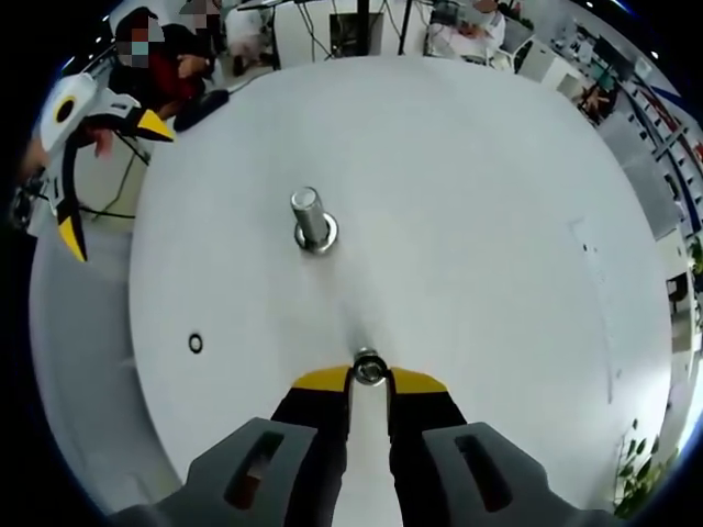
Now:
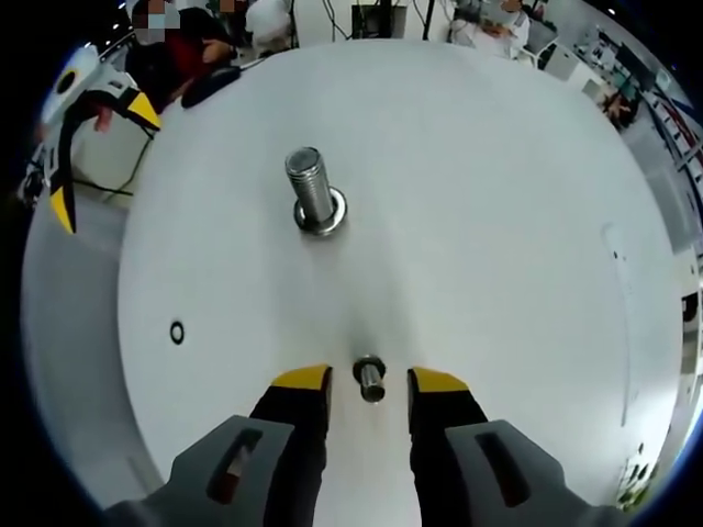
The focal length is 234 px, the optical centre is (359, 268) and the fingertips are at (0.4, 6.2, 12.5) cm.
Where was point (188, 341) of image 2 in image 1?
[206, 351]
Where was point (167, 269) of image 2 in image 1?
[179, 287]
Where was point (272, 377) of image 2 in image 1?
[293, 378]
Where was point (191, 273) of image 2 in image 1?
[203, 290]
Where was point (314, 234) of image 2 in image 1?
[312, 252]
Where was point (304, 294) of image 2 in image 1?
[307, 304]
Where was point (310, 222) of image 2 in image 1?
[308, 242]
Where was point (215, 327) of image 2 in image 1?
[231, 336]
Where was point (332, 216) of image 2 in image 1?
[326, 237]
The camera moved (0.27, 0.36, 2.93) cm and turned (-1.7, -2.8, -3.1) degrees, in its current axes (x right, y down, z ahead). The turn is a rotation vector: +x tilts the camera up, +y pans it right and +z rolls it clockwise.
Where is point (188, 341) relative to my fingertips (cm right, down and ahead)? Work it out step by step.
Same point in image 1: (206, 351)
Lens distortion: too large to triangulate
Estimated depth ~ 14.2 cm
Right of the camera ~ -13.6 cm
Down from the camera ~ 5.7 cm
From the fingertips = (right, down, depth) - fingertips = (-13.6, 5.7, 14.2) - (0.4, 6.2, 12.5) = (-14.0, -0.5, 1.7) cm
Between the fingers? no
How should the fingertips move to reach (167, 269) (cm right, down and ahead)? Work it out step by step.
Same point in image 1: (179, 287)
Lens distortion: too large to triangulate
Estimated depth ~ 15.8 cm
Right of the camera ~ -17.3 cm
Down from the camera ~ 0.1 cm
From the fingertips = (right, down, depth) - fingertips = (-17.3, 0.1, 15.8) - (0.4, 6.2, 12.5) = (-17.7, -6.1, 3.3) cm
Between the fingers? no
